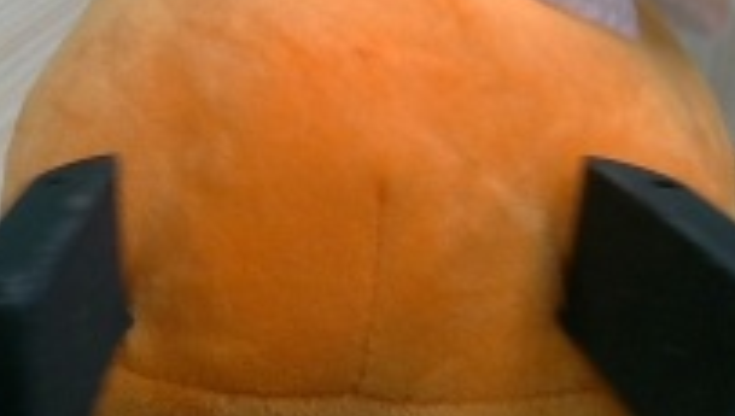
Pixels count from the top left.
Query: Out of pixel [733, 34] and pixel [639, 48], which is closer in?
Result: Going with pixel [639, 48].
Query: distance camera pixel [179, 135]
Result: Close to 9.0 cm.
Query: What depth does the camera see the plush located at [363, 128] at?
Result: Roughly 8.9 cm from the viewpoint.
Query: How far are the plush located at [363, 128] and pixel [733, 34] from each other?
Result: Around 24.6 cm.
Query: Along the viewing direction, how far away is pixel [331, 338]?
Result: Maybe 9.1 cm.
